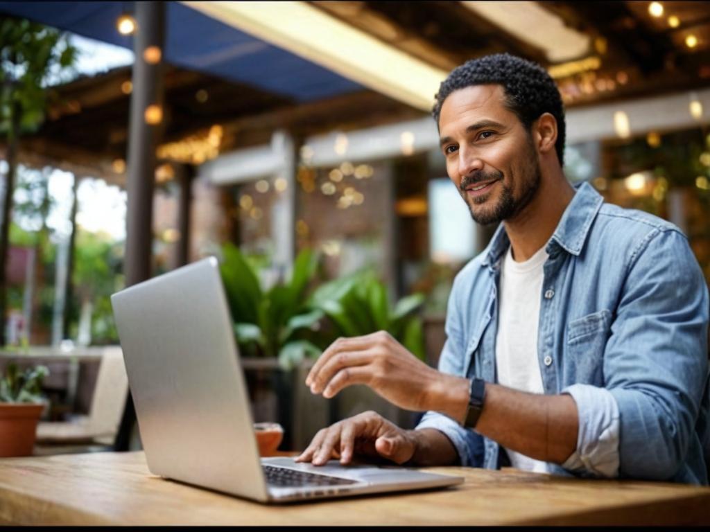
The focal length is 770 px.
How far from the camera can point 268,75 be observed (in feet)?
16.8

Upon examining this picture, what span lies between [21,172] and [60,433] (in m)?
2.16

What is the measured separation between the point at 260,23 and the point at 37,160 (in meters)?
2.10

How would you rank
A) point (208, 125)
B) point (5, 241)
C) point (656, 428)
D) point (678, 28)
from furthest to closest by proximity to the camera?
point (208, 125), point (5, 241), point (678, 28), point (656, 428)

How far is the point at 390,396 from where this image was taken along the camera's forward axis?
108 centimetres

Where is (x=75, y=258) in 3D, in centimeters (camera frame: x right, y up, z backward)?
(-176, 5, -484)

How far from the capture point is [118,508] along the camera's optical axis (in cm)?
88

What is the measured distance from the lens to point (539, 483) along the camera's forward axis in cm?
110

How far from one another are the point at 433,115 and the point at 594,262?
0.63m

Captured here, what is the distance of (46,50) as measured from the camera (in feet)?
13.8

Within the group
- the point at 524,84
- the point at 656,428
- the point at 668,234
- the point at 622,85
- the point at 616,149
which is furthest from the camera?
the point at 616,149

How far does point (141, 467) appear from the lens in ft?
4.35

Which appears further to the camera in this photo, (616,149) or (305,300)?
(616,149)

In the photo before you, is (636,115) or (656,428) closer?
(656,428)

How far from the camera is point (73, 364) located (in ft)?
13.9

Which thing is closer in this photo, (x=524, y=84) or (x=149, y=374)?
(x=149, y=374)

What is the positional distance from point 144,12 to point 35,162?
5.38 ft

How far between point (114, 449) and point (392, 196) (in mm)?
5581

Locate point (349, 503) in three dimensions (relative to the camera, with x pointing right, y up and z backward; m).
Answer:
(-0.01, -0.28, -0.90)

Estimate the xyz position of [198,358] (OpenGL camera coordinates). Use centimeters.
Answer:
(-19, -11, -94)

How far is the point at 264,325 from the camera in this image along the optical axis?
474cm

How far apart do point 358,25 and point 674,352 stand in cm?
228

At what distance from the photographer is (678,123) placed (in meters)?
5.50
